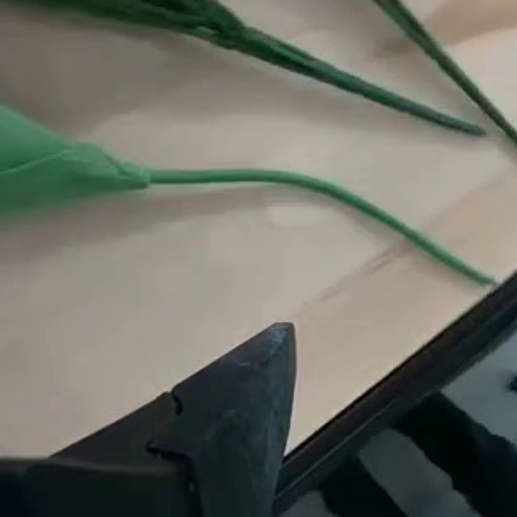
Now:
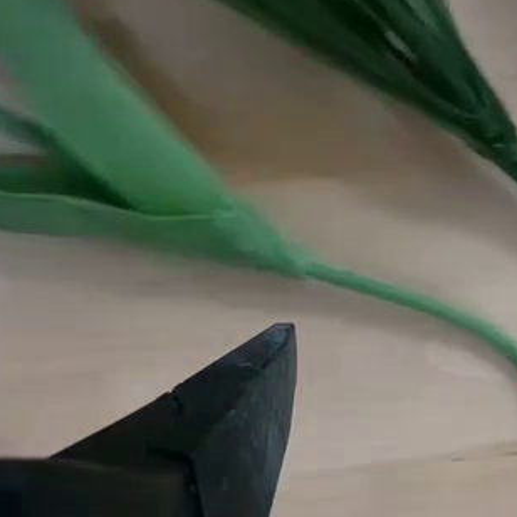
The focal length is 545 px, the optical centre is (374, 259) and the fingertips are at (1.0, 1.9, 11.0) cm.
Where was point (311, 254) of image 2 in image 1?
[146, 164]
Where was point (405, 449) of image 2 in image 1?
[294, 300]
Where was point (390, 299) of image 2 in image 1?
[223, 182]
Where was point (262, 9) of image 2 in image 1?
out of view
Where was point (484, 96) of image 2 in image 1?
[205, 2]
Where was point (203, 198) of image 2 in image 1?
[46, 145]
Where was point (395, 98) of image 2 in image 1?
[140, 24]
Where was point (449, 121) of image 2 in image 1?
[187, 27]
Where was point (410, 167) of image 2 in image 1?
[183, 77]
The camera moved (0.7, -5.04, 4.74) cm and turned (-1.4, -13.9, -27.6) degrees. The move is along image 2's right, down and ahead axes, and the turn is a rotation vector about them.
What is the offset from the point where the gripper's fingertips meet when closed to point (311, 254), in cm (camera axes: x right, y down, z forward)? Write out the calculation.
In image 1: (146, 164)
Lens distortion: small
Without the rotation = (146, 164) rotated by (1.4, 13.9, 27.6) degrees = (352, 96)
Parallax in y = 96 - 254 = -158 px
Pixels from centre = 96 - 259 = -163 px
Depth = (focal length * move down - pixels from centre * move ahead) / parallax = (545 * (-5.04) - (-163) * 4.74) / (-158) = (-2746.8 - (-772.62)) / (-158) = -1974.18 / (-158) = 12.5 cm
Right of the camera = (x - centre x) * depth / focal length = (311 - 374) * 12.5 / 545 = -1.4 cm
Down from the camera = (y - centre y) * depth / focal length = (254 - 259) * 12.5 / 545 = -0.1 cm
Offset = (right, down, depth) - fingertips = (-1.4, -0.1, 12.5) - (1.0, 1.9, 11.0) = (-2.4, -2.0, 1.5) cm
Between the fingers? no
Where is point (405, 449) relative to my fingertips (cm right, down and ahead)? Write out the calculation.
In image 1: (294, 300)
Lens distortion: small
Without the rotation = (294, 300) rotated by (1.4, 13.9, 27.6) degrees = (415, 277)
Parallax in y = 277 - 449 = -172 px
Pixels from centre = 277 - 259 = 18 px
Depth = (focal length * move down - pixels from centre * move ahead) / parallax = (545 * (-5.04) - 18 * 4.74) / (-172) = (-2746.8 - 85.32) / (-172) = -2832.12 / (-172) = 16.5 cm
Right of the camera = (x - centre x) * depth / focal length = (405 - 374) * 16.5 / 545 = 0.9 cm
Down from the camera = (y - centre y) * depth / focal length = (449 - 259) * 16.5 / 545 = 5.8 cm
Offset = (right, down, depth) - fingertips = (0.9, 5.8, 16.5) - (1.0, 1.9, 11.0) = (-0.1, 3.9, 5.5) cm
Between the fingers? no
